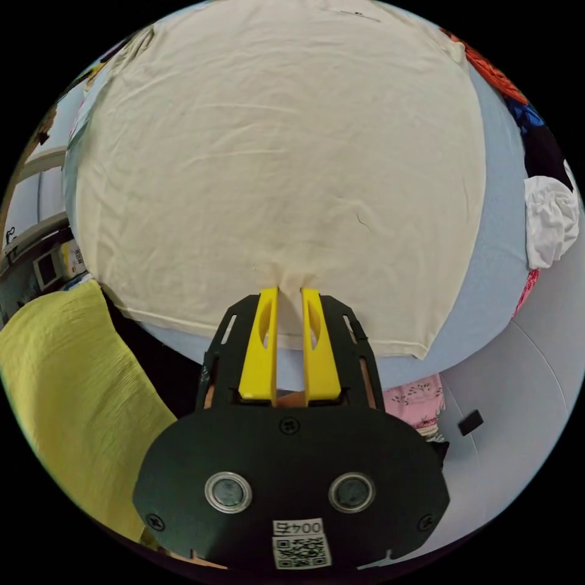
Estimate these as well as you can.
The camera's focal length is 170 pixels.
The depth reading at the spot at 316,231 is 179 millimetres.
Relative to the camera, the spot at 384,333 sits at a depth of 252 millimetres.
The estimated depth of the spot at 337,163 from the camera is 141 millimetres.
